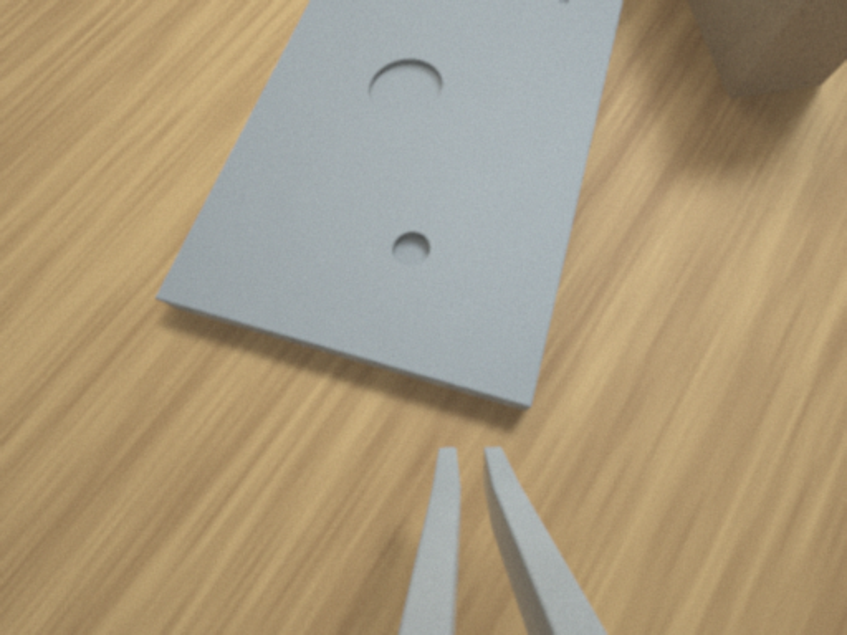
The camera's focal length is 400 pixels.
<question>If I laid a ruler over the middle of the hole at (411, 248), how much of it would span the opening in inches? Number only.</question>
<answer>0.6</answer>
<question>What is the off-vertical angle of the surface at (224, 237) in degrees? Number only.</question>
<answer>90</answer>
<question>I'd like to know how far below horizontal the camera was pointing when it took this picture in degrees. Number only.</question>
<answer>71</answer>
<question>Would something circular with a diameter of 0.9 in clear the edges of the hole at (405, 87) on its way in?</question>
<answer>Yes</answer>
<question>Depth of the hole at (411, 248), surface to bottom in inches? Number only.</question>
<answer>0.2</answer>
